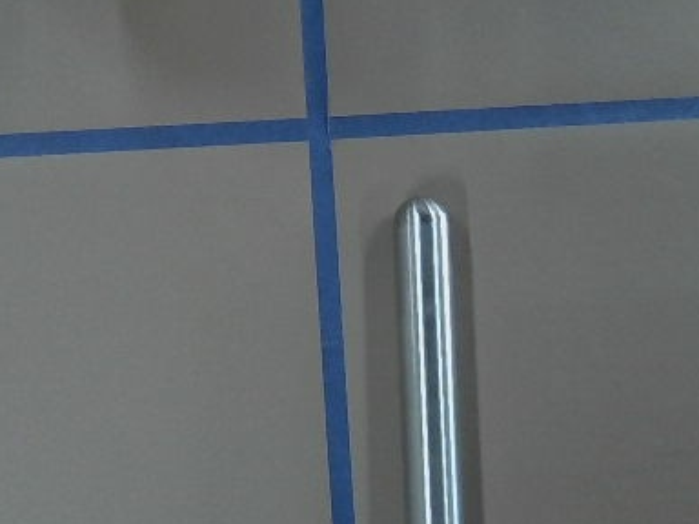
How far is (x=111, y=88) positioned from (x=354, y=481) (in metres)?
0.200

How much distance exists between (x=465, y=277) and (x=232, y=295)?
0.336ft

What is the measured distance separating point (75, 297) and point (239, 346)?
7.3 cm

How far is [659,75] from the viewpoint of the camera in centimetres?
38.3

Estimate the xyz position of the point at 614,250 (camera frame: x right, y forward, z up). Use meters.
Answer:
(0.117, 0.382, 0.005)

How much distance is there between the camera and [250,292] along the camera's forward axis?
365mm

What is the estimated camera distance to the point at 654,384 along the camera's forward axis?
15.13 inches

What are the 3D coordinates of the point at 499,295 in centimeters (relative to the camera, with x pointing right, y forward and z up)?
(6.6, 37.7, -1.5)

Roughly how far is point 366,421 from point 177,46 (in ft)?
0.597

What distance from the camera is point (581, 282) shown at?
14.99 inches

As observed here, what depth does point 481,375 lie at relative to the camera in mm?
376

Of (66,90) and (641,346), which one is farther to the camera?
(641,346)

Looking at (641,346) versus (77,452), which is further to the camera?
(641,346)

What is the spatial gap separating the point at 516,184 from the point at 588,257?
1.80 inches

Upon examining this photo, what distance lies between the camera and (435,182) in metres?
0.374

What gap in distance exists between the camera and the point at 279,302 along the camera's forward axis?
0.367 metres

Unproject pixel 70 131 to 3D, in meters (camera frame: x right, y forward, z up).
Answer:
(-0.119, 0.357, 0.056)

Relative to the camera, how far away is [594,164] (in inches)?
14.99

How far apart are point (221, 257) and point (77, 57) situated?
0.105 metres

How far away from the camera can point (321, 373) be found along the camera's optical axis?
0.369 metres
